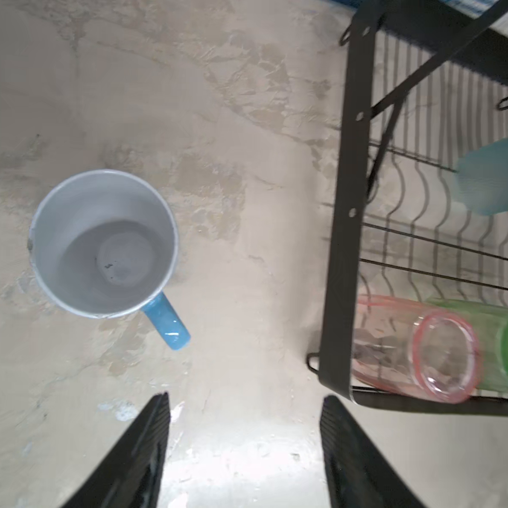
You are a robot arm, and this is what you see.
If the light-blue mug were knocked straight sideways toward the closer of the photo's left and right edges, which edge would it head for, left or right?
left
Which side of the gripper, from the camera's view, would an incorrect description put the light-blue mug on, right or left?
right
